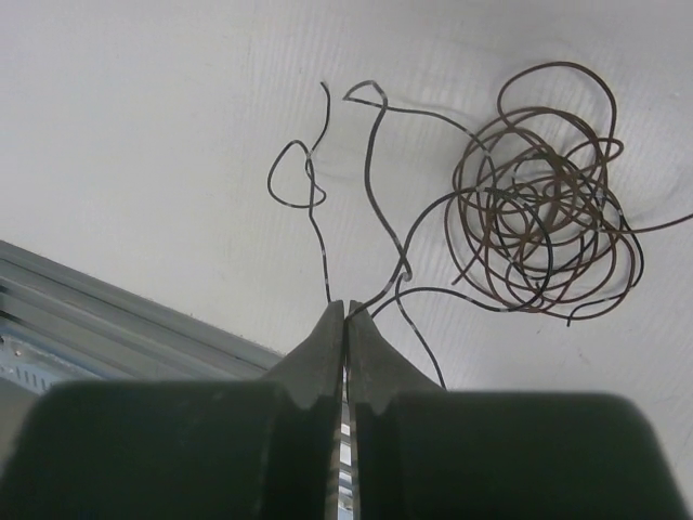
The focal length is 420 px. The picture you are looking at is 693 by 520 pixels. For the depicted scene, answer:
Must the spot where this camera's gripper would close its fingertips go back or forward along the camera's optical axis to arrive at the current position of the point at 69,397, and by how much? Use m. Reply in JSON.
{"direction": "back", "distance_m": 0.115}

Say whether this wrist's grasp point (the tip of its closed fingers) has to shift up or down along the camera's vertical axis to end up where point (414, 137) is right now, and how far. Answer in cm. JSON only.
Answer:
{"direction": "up", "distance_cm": 8.5}

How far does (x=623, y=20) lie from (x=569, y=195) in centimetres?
8.0

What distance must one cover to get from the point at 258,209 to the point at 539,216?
17.2cm

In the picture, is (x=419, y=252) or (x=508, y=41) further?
(x=419, y=252)

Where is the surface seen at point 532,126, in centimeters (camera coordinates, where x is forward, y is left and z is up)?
(21.6, -9.1, 6.7)

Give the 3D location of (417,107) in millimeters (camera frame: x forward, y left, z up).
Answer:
(230, -35, 82)

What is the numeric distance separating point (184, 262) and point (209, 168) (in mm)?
77

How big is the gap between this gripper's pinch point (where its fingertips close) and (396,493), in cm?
11.4

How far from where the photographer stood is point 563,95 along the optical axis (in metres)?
0.207

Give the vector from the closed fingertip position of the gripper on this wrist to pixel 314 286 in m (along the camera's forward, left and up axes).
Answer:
(0.141, 0.025, 0.000)

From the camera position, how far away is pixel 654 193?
0.209 metres

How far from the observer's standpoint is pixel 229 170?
0.279 meters

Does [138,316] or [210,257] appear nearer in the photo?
[210,257]

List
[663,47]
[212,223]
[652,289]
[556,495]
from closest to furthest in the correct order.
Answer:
1. [556,495]
2. [663,47]
3. [652,289]
4. [212,223]

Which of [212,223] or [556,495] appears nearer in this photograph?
[556,495]

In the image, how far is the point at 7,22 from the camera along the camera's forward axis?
11.42 inches

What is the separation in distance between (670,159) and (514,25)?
98mm

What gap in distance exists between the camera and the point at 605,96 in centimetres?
20.2

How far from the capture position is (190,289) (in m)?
0.323

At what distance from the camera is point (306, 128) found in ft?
0.834

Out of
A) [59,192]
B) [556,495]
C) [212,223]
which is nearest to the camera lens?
[556,495]

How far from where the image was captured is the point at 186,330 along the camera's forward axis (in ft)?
1.110

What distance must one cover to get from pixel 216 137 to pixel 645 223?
25.1 centimetres

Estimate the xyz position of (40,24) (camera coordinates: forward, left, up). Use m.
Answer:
(0.284, 0.211, 0.158)

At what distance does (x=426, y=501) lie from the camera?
1.15 inches

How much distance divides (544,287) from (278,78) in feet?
0.638
